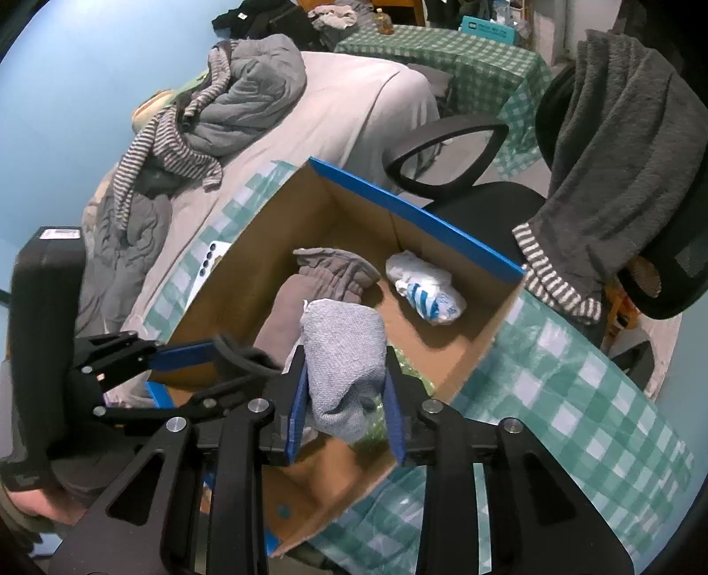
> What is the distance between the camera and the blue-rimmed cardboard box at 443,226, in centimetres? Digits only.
18.6
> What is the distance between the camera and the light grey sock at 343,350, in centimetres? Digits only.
10.5
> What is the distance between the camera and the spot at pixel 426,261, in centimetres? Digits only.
26.9
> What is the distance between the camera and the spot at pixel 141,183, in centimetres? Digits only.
79.8
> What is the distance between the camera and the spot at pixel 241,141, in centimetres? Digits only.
85.5
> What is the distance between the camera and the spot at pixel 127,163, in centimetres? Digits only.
72.4
